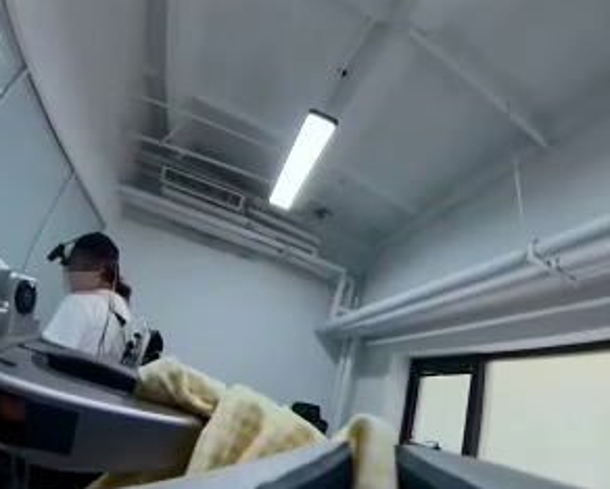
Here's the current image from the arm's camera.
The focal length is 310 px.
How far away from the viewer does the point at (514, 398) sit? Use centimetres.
188.3 centimetres or so.

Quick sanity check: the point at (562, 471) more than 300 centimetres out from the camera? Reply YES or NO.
NO.

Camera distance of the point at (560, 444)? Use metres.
1.371 metres or so.

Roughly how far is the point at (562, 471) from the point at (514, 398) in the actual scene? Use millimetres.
672 millimetres or so.

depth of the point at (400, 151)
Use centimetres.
I'd say 291.4 centimetres.

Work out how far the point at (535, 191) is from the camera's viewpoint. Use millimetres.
The depth is 1955 millimetres.

